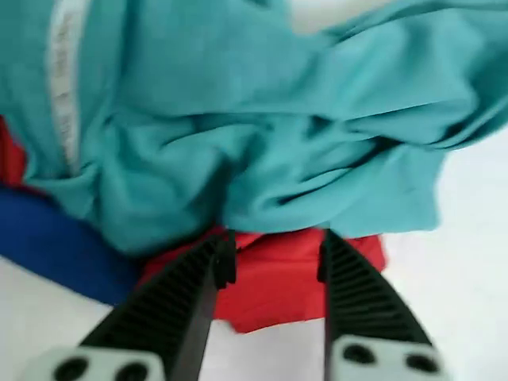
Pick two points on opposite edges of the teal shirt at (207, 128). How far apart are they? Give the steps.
Physical span ≈ 25.1 cm
Endpoints: (9, 128), (500, 128)
Apparent span = 500 − 9 = 491 px
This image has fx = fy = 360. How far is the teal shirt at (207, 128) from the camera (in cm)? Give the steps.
Depth = focal length × physical span ÷ apparent span = 360 × 25.1 ÷ 491 = 18.4 cm
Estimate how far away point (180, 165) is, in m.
0.182
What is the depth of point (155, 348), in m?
0.081
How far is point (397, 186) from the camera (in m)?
0.200
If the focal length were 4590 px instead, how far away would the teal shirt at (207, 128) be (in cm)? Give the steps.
Depth = focal length × physical span ÷ apparent span = 4590 × 25.1 ÷ 491 = 234.6 cm
